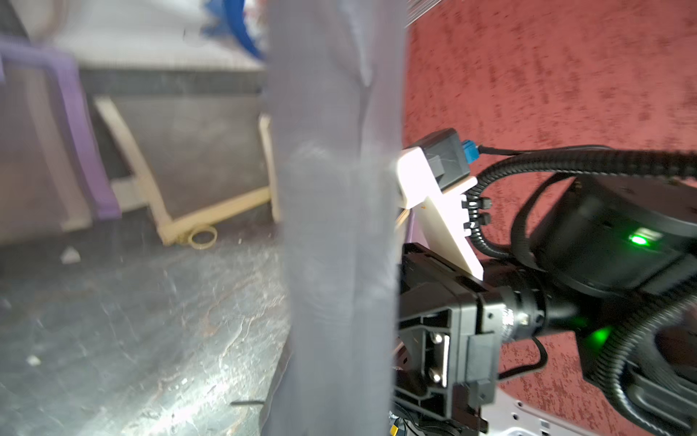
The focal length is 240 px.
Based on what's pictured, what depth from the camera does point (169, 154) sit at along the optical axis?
0.773ft

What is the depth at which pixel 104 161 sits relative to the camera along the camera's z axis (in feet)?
0.65

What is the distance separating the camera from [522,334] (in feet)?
0.53

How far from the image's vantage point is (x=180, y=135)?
24.5 centimetres

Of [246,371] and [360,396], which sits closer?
[360,396]

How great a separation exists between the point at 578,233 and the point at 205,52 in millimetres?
366

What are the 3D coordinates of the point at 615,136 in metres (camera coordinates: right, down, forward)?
(0.500, -0.138, 0.451)

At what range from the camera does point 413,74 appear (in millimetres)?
686

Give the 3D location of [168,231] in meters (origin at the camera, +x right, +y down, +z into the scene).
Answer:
(-0.161, 0.013, 0.222)

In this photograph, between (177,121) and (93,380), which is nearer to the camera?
(93,380)

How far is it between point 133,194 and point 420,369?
255mm

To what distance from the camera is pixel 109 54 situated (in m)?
0.21

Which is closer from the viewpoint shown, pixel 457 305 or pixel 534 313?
pixel 457 305

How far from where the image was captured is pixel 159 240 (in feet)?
0.72

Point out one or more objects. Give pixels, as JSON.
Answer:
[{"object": "pouch", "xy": [335, 226]}]

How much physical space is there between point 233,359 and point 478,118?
0.66 m

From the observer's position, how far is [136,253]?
205 millimetres

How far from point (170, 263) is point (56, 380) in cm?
9.3
